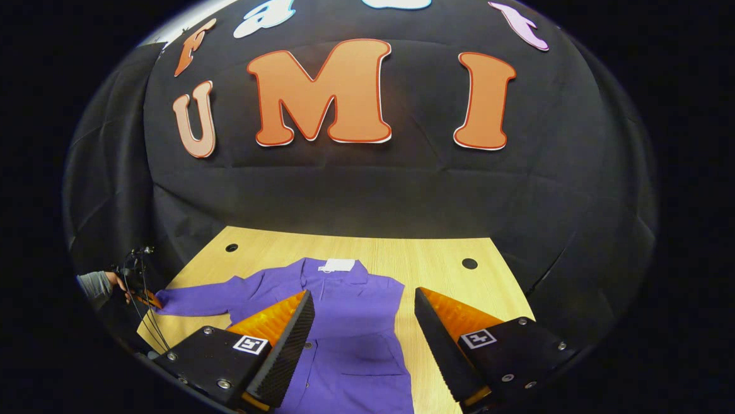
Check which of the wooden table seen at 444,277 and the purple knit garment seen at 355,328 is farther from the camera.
the wooden table
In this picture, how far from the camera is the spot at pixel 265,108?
~40.9 cm
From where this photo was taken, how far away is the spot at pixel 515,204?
~55.1 cm
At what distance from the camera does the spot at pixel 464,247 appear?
~64.9 cm
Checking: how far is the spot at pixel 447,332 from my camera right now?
~8.3 cm
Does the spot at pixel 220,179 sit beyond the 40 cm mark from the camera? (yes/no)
yes
